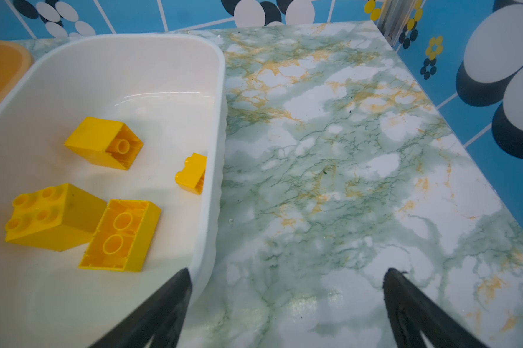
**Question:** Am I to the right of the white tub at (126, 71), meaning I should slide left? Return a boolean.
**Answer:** True

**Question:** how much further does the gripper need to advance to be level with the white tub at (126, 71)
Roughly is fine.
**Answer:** Looking down the gripper's axis, the fingertips are behind the white tub at (126, 71) by 18 centimetres.

